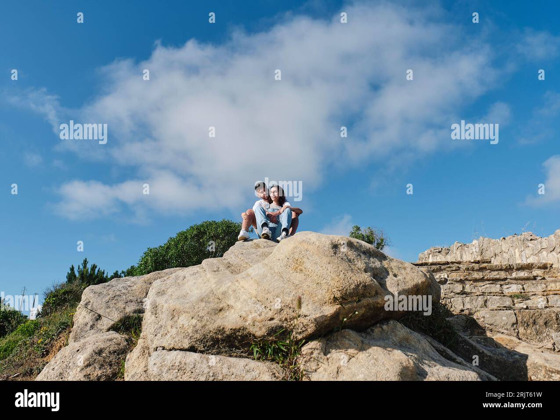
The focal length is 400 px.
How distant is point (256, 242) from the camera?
24.8ft

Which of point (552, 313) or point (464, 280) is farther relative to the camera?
point (464, 280)

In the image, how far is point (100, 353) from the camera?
16.3 ft

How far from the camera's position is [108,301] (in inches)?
251

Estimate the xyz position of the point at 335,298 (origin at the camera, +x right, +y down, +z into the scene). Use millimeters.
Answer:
(539, 868, 3881)

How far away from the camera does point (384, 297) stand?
13.8 feet

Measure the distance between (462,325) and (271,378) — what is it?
4035 mm

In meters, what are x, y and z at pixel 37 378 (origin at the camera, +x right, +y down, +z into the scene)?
(-3.19, 2.23, 5.23)

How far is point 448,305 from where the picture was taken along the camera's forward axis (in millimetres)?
8592

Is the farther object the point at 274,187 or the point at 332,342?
the point at 274,187

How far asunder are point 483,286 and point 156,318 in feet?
28.2

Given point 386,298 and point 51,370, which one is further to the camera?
point 51,370

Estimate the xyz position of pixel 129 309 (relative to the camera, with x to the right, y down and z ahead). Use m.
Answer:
(-2.35, 1.56, 6.20)

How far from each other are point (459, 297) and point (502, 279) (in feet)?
7.12

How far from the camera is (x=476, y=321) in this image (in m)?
6.54

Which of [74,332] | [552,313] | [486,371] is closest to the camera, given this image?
[486,371]

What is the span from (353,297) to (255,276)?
105cm

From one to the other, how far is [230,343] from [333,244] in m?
1.46

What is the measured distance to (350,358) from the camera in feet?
12.3

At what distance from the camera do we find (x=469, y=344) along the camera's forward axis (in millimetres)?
5158

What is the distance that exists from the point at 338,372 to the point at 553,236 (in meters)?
11.7

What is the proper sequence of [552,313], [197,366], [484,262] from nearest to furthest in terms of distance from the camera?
[197,366] → [552,313] → [484,262]

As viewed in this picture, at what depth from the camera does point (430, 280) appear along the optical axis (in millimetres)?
5183
